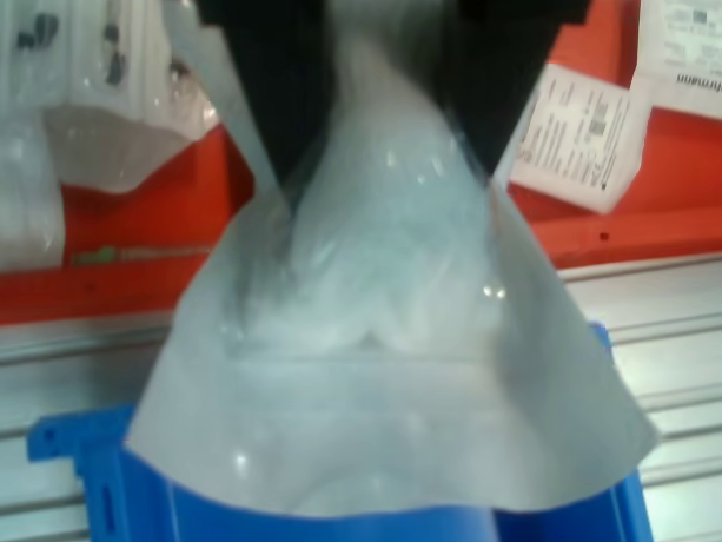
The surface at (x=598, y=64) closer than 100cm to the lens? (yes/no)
yes

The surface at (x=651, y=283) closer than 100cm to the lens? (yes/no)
yes

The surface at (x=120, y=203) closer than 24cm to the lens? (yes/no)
no

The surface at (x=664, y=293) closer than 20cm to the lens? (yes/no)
no

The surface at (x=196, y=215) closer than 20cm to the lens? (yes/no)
no

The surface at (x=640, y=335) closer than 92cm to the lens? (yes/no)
yes

